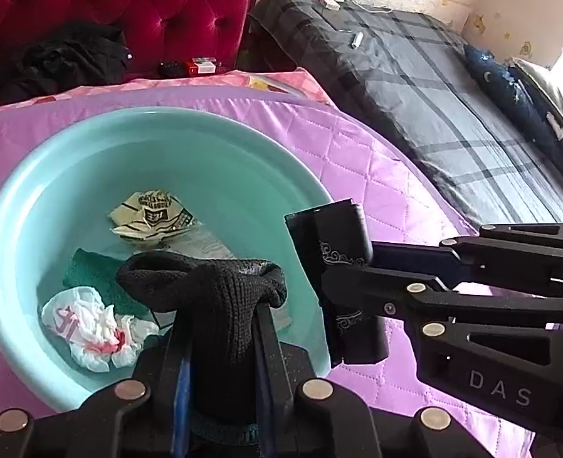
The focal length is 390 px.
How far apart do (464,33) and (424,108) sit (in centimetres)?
139.9

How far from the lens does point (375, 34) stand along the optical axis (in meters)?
1.293

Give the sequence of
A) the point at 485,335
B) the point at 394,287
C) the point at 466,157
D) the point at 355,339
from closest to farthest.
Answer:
the point at 485,335 < the point at 394,287 < the point at 355,339 < the point at 466,157

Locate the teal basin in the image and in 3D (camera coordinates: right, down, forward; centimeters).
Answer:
[20,222], at (-18.9, -0.4, 23.4)

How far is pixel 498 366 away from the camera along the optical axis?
0.289 feet

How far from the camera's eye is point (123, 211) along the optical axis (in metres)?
0.323

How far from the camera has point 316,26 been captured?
45.71 inches

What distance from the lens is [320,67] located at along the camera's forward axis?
113.3cm

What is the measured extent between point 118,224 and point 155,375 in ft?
0.843

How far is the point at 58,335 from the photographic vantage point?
242mm

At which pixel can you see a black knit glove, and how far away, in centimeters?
(211, 329), 10.0 centimeters

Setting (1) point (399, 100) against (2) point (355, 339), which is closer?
(2) point (355, 339)

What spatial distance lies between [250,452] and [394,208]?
402 mm

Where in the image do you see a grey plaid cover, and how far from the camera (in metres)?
(427, 115), 1.106 metres

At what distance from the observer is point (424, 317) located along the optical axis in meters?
0.123

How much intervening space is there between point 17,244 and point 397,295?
24.7 centimetres

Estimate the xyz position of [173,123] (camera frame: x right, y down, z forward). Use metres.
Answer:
(-0.094, -0.094, 0.322)

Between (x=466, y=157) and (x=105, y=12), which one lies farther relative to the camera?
(x=466, y=157)

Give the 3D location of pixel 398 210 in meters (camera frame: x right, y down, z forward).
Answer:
(0.147, -0.022, 0.467)

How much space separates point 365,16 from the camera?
4.506ft
